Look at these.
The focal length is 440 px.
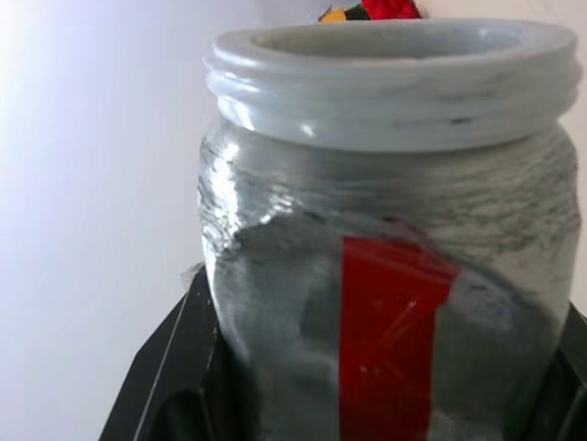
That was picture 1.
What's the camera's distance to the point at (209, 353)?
6.1 centimeters.
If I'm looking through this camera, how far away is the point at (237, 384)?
6.7 centimeters.
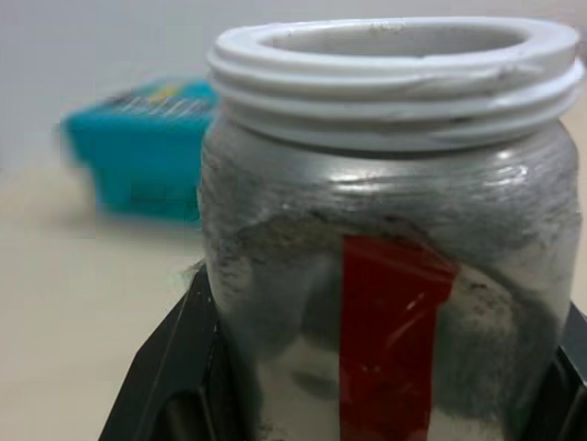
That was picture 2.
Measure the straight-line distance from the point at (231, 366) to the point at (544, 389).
4.6 centimeters.
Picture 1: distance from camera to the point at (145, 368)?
6.2 centimeters.
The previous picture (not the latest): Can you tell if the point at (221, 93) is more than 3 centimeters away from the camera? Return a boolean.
True
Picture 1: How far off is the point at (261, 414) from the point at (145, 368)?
1.9 centimeters.
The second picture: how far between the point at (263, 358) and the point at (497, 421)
3.4 centimeters.
